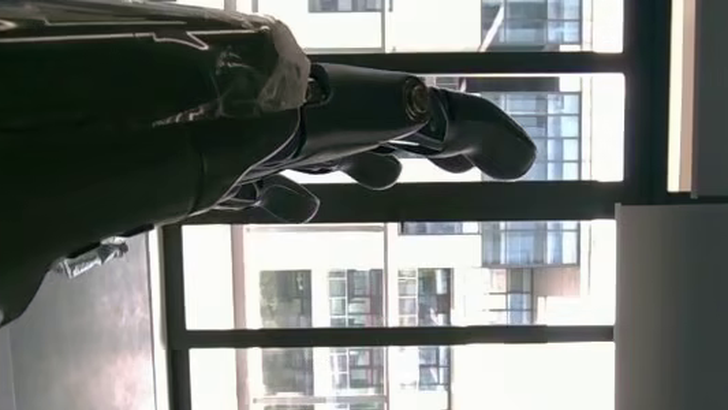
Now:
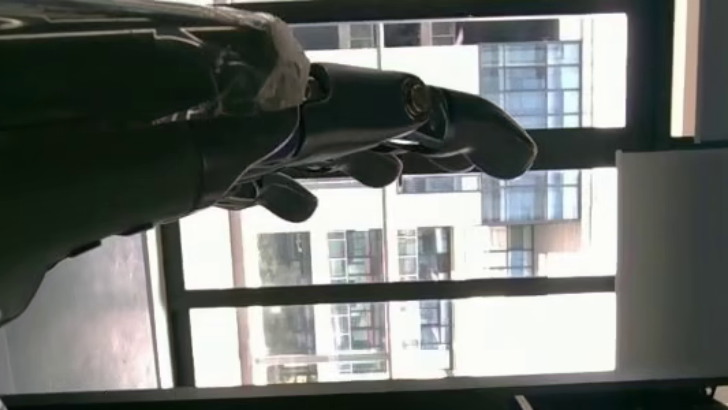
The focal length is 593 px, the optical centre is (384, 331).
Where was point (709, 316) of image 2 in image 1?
[706, 366]
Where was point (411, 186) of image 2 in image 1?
[413, 229]
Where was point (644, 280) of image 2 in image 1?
[641, 337]
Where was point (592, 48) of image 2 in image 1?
[591, 99]
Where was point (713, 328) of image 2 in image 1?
[710, 379]
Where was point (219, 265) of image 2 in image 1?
[220, 303]
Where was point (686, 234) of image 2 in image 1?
[683, 285]
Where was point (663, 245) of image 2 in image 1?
[660, 295]
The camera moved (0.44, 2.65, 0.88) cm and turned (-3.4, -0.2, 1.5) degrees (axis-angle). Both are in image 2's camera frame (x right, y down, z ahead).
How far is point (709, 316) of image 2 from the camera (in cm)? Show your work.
Match in image 1: (706, 366)
Lens distortion: small
Corrected for the turn = (706, 366) rotated by (3.4, 0.2, -1.5) degrees = (709, 322)
Disparity in y = 322 - 316 = 6 px, too small to triangulate
Estimated depth: about 224.3 cm
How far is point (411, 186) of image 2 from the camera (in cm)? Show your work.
Match in image 1: (413, 229)
Lens distortion: small
Corrected for the turn = (413, 229) rotated by (3.4, 0.2, -1.5) degrees = (412, 192)
Disparity in y = 192 - 186 = 6 px, too small to triangulate
Estimated depth: about 243.7 cm
